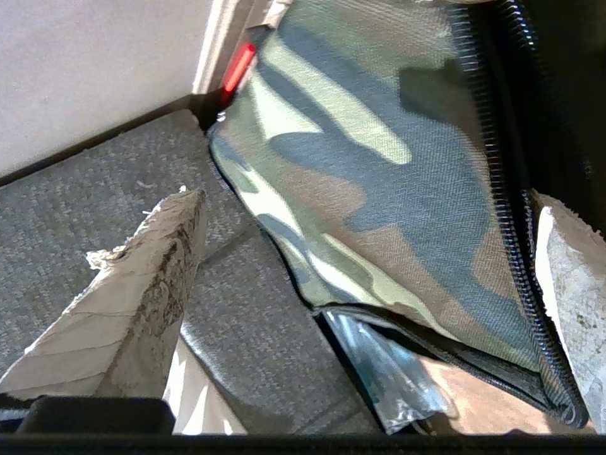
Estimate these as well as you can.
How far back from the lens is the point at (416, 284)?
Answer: The point at (416, 284) is at a depth of 0.20 meters.
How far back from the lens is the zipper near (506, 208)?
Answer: The zipper near (506, 208) is at a depth of 0.13 meters.
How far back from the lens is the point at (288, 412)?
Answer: The point at (288, 412) is at a depth of 0.76 meters.
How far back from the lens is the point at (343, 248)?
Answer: The point at (343, 248) is at a depth of 0.25 meters.
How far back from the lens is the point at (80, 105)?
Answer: The point at (80, 105) is at a depth of 0.53 meters.
